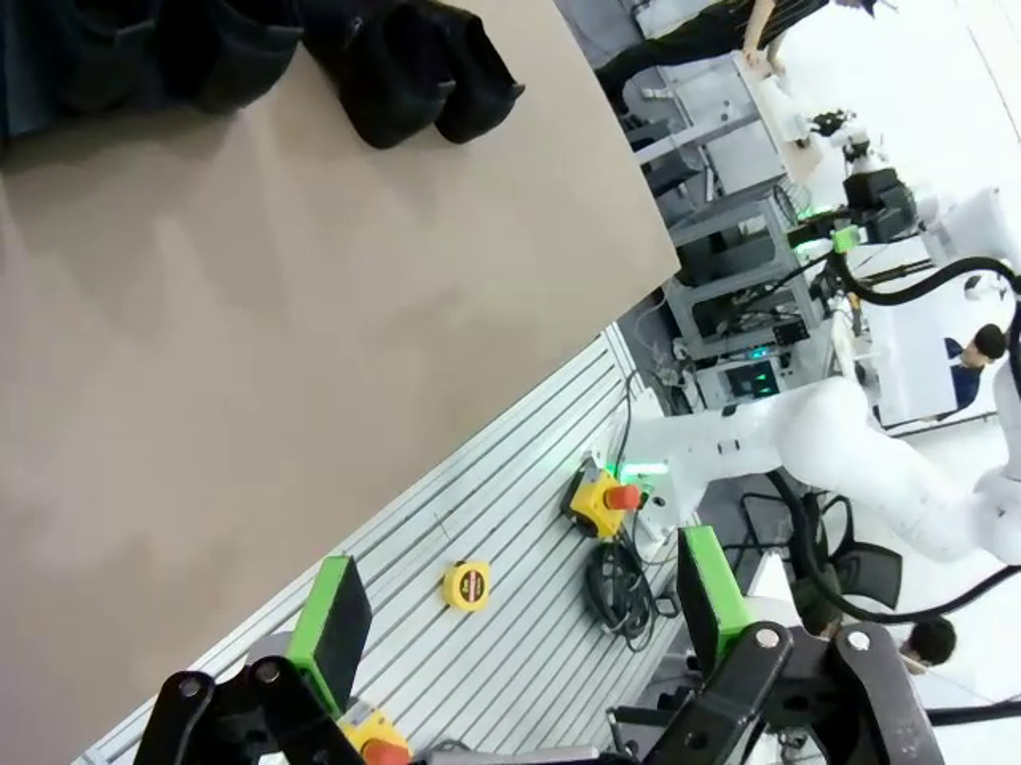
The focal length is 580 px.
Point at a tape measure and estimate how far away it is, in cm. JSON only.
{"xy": [466, 582], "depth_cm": 67.8}
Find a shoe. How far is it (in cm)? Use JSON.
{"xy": [484, 96], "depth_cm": 55.7}
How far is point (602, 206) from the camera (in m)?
0.824
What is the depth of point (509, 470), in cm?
78.8
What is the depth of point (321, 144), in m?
0.490
